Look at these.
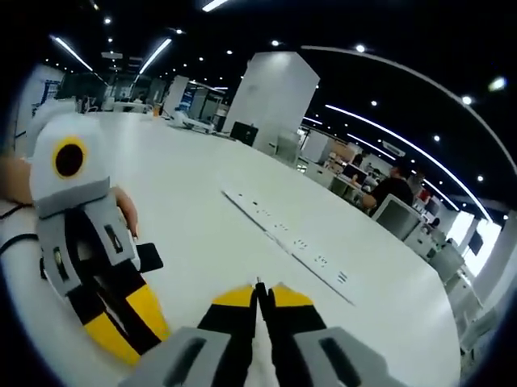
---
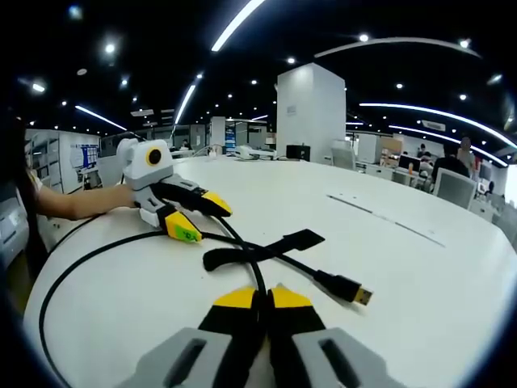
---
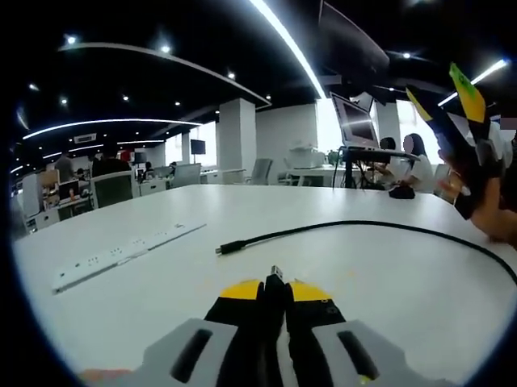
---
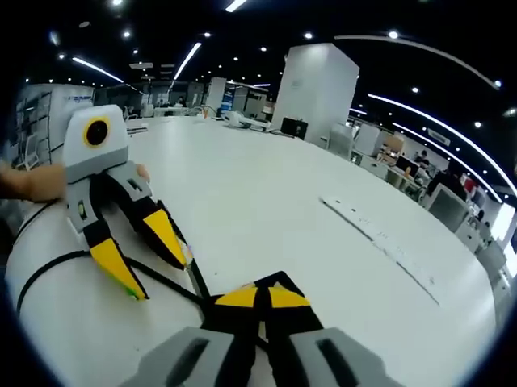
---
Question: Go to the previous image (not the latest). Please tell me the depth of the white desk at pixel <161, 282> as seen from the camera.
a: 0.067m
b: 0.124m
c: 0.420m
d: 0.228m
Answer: b: 0.124m

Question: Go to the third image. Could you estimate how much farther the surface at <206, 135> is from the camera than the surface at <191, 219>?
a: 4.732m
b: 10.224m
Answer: a: 4.732m

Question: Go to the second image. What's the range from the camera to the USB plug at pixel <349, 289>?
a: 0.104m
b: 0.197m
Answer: a: 0.104m

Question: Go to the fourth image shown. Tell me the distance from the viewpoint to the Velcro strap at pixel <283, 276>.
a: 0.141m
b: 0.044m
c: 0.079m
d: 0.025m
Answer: a: 0.141m

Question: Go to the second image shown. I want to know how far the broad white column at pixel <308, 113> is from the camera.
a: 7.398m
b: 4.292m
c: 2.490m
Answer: c: 2.490m

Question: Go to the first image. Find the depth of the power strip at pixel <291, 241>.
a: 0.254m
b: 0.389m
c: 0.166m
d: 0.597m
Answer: a: 0.254m

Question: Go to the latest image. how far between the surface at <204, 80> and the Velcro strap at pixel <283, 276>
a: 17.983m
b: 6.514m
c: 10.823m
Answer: b: 6.514m

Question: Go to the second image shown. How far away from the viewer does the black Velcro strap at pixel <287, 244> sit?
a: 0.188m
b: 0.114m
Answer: a: 0.188m

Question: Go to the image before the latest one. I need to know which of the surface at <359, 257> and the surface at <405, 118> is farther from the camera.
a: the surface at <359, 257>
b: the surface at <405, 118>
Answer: b: the surface at <405, 118>

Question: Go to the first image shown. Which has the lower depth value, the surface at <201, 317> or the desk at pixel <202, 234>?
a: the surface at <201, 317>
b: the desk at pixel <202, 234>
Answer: a: the surface at <201, 317>

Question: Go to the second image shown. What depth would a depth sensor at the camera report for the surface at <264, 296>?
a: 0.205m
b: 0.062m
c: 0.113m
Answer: c: 0.113m

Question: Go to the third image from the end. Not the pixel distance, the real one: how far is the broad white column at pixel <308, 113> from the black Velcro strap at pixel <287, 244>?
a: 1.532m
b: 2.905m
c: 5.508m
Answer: b: 2.905m

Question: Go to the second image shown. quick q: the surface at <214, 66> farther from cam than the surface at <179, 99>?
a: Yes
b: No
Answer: b: No

